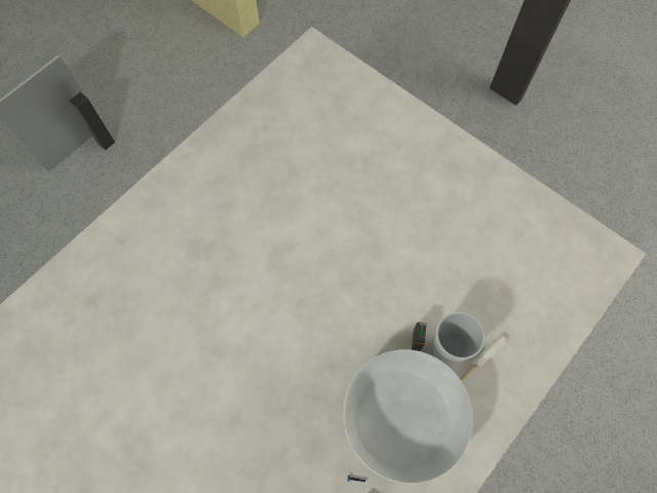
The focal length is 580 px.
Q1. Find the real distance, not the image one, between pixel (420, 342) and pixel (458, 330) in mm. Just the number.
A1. 79

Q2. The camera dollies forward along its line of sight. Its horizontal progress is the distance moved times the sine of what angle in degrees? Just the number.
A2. 23

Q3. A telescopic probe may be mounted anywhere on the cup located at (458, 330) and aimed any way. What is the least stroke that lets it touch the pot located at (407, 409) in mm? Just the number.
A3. 11

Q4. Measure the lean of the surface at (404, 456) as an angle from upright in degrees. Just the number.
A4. 90

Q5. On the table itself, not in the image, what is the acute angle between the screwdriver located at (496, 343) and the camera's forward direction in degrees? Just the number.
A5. 49

